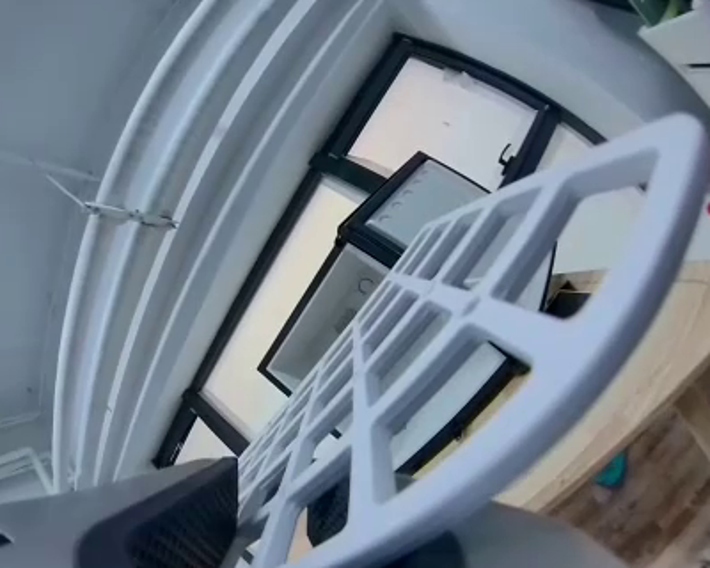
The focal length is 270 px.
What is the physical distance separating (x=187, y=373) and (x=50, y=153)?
1738mm

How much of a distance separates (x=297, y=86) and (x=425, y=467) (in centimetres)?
150.1

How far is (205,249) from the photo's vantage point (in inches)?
45.85

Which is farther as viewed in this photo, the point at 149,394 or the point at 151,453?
the point at 151,453

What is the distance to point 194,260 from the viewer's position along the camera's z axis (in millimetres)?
1178

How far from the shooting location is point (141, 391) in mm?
1243

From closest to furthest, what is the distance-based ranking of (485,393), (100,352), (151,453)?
(485,393), (100,352), (151,453)

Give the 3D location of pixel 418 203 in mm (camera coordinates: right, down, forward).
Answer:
(150, -189, 653)

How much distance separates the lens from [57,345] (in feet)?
4.116

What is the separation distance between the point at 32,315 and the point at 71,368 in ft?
4.370

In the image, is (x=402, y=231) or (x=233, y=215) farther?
(x=233, y=215)

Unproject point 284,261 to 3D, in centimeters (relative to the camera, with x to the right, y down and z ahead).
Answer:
(-36.8, -12.6, 141.4)

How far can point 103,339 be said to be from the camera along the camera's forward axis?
0.867 meters

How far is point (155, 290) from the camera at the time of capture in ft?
3.549

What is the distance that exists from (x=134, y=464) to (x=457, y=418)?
226.0 cm

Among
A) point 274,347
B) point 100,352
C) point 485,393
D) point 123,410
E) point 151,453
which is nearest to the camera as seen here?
point 485,393

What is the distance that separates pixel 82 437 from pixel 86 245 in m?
1.314

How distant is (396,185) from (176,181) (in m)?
0.835

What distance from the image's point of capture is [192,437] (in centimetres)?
145.8

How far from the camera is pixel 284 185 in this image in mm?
1263

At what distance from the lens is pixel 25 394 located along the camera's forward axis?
1151mm

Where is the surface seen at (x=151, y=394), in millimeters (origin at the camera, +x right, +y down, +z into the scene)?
(-1207, 657, 1211)

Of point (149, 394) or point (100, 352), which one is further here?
point (149, 394)
